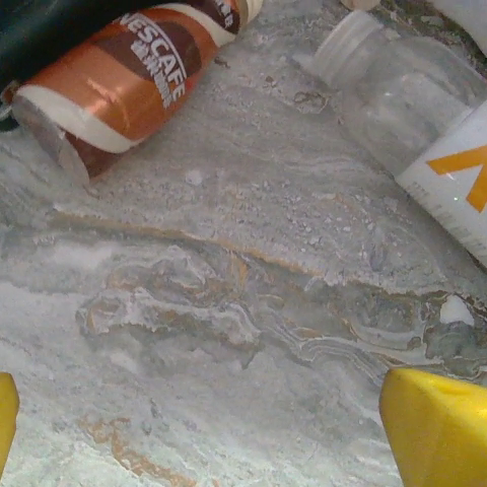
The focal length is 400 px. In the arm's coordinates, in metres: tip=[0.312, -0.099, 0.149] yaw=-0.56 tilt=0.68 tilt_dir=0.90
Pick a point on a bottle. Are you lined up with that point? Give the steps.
Bottle: pixel (420, 109)
Where the gripper would land if lowered straight down: (175, 360)
Offset right in the image ≈ 0.125 m
Offset up in the image ≈ 0.129 m
Image right, in the arm's axes = (cos(yaw), sin(yaw)) = (cos(-0.56), sin(-0.56)) = (0.847, -0.531)
Image up, in the arm's axes = (-sin(yaw), cos(yaw)) = (0.531, 0.847)
Move = offset right × image right + offset up × image up = 0.125 × (0.847, -0.531) + 0.129 × (0.531, 0.847) = (0.174, 0.043) m
Target = tip + move = (0.312, -0.099) + (0.174, 0.043) = (0.486, -0.056) m
Length of the move = √(0.174² + 0.043²) = 0.179 m
Lined up (within 0.02 m)? 0.179 ≥ 0.02, so no
